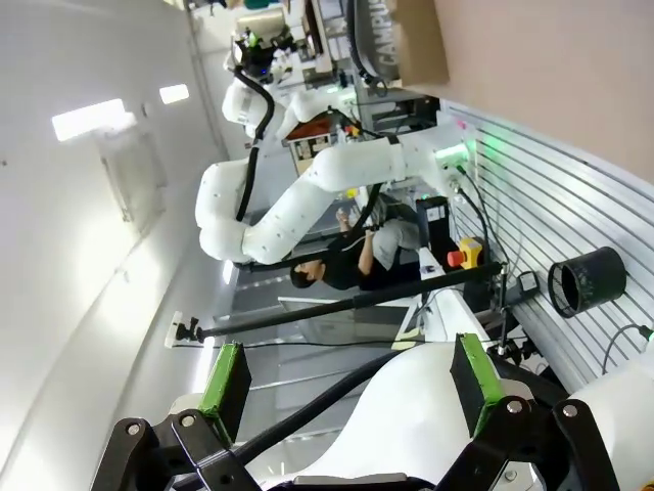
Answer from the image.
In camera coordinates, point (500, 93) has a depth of 41.6cm.
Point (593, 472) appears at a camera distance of 6.4cm.
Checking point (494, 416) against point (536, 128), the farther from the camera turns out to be point (536, 128).
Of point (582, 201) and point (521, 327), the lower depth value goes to point (582, 201).
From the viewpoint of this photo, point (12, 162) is 142.5cm away.
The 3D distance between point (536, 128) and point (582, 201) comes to 20.9cm.
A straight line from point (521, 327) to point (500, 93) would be 57.5cm long.
